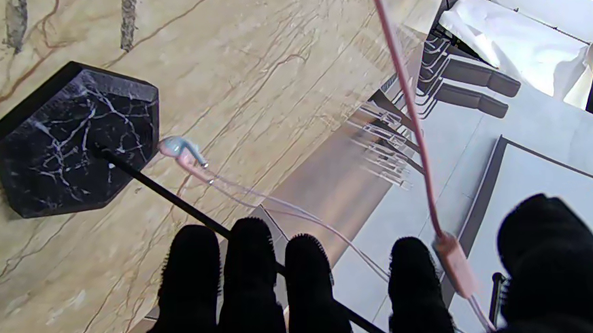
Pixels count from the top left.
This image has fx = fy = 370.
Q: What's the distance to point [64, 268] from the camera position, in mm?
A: Roughly 271 mm.
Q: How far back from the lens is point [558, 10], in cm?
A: It's roughly 355.3 cm from the lens.
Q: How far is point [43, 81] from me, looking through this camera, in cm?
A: That's 19.2 cm.
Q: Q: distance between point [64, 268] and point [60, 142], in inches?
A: 4.6 in
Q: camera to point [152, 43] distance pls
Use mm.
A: It's roughly 234 mm from the lens.
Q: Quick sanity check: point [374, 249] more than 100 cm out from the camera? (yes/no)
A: no
